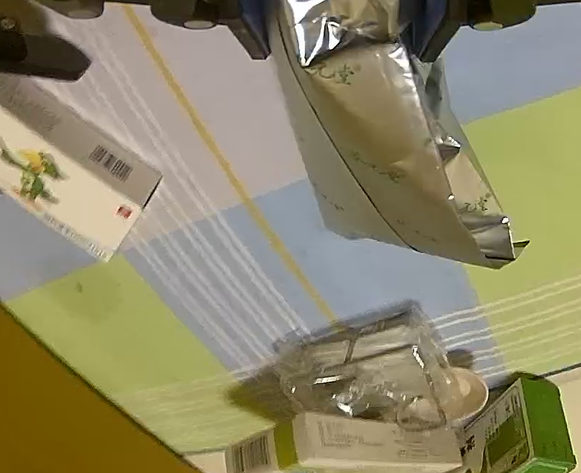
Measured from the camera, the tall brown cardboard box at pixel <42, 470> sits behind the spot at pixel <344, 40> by 163 millimeters.
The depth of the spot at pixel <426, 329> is 248 millimeters.
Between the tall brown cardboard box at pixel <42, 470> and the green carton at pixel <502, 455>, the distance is 257 millimeters.
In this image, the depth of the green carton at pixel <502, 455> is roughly 256 millimeters.
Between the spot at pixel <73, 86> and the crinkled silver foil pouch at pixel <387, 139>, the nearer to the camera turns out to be the crinkled silver foil pouch at pixel <387, 139>.
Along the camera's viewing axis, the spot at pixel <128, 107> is 203 millimeters out.
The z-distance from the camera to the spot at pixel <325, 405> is 256 millimeters.
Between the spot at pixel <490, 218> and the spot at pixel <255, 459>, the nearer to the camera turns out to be the spot at pixel <490, 218>.
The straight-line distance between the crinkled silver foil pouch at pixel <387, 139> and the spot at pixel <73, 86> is 143 millimeters.
